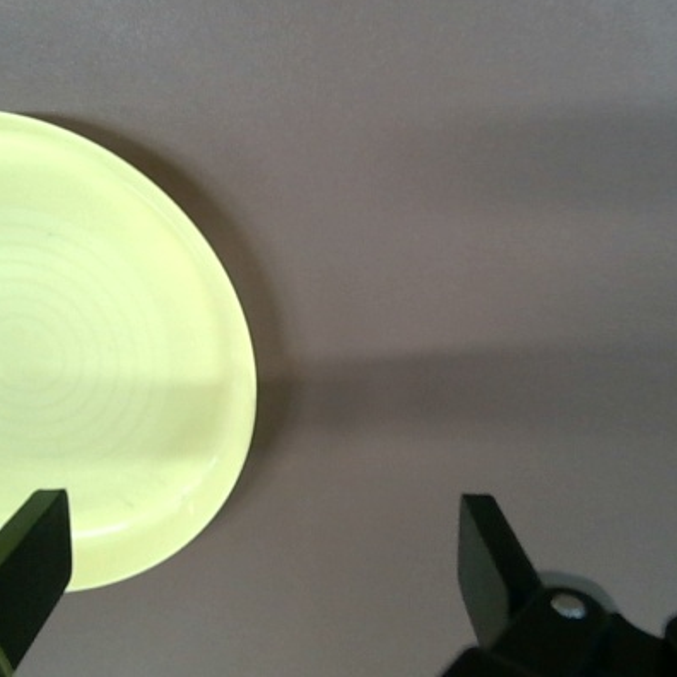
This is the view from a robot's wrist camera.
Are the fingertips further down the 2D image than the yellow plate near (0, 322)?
Yes.
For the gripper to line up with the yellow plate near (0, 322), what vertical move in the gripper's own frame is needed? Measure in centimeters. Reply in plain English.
In the eye-in-hand camera, the up/down gap between the gripper's aim and the yellow plate near (0, 322) is 3.1 centimeters up.
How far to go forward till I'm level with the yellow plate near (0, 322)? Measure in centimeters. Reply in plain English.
Measured along the approach axis, the fingertips are short of the yellow plate near (0, 322) by 8.4 centimeters.
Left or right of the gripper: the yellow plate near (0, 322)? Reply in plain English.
For alignment with the yellow plate near (0, 322), the direction of travel is left.
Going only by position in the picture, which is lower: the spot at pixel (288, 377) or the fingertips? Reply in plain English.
The fingertips are lower in the picture.
